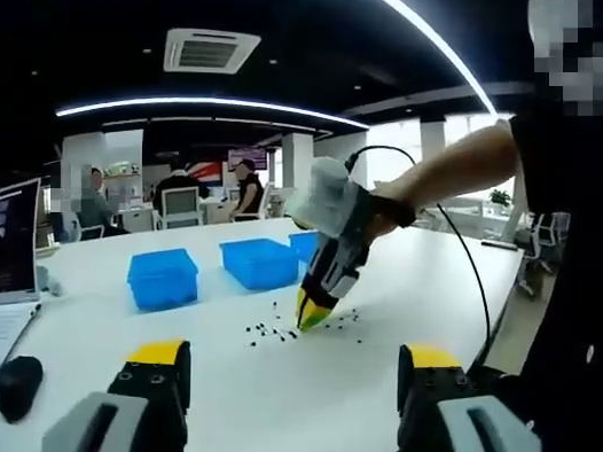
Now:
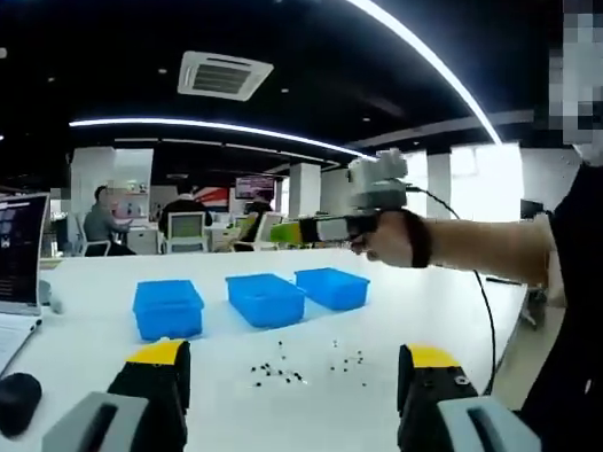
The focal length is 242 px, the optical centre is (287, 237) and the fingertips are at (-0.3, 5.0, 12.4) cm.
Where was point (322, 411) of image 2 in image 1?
[318, 369]
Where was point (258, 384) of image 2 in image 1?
[253, 344]
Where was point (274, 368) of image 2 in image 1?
[269, 328]
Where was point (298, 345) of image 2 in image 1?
[293, 305]
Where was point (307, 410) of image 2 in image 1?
[303, 371]
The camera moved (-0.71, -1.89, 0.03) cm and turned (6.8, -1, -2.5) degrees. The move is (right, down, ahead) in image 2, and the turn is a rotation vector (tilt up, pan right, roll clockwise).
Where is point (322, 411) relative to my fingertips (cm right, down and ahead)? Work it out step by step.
Match in image 1: (318, 369)
Lens distortion: too large to triangulate
Depth ≈ 20.2 cm
Right of the camera ≈ 3.6 cm
Down from the camera ≈ 18.0 cm
Offset = (right, down, depth) - fingertips = (3.6, 18.0, 20.2) - (-0.3, 5.0, 12.4) = (3.9, 13.0, 7.8) cm
Between the fingers? no
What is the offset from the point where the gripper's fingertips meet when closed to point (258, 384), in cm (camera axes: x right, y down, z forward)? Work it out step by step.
Match in image 1: (253, 344)
Lens distortion: too large to triangulate
Depth ≈ 24.7 cm
Right of the camera ≈ -3.5 cm
Down from the camera ≈ 17.4 cm
Offset = (right, down, depth) - fingertips = (-3.5, 17.4, 24.7) - (-0.3, 5.0, 12.4) = (-3.2, 12.4, 12.3) cm
Between the fingers? no
